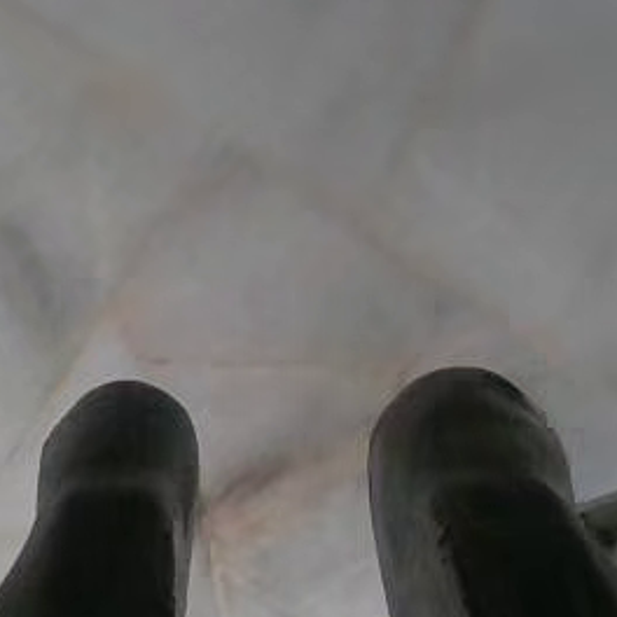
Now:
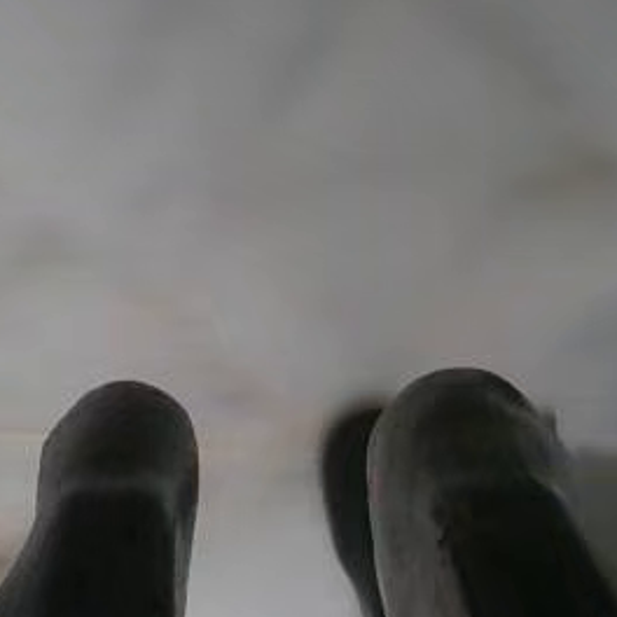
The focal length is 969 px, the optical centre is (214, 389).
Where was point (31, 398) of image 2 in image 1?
[233, 327]
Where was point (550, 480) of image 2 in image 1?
on the gripper
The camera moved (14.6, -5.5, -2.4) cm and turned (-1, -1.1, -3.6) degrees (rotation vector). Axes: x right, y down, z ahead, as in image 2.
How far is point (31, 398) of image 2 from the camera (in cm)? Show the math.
Same point in image 1: (233, 327)
Lens distortion: small
With the camera's turn undone = (233, 327) rotated by (1, 1.1, 3.6) degrees = (256, 312)
Parallax in x = 256 - 31 = 225 px
Pixels from centre = 256 - 214 = 42 px
Depth = (focal length * move right - pixels from centre * move ahead) / parallax = (969 * 14.6 - 42 * (-2.4)) / 225 = (14147.4 - (-100.8)) / 225 = 14248.2 / 225 = 63.3 cm
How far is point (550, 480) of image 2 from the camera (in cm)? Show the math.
Same point in image 1: it moves with the camera, so can't triangulate
Depth by eye ≈ 7.7 cm
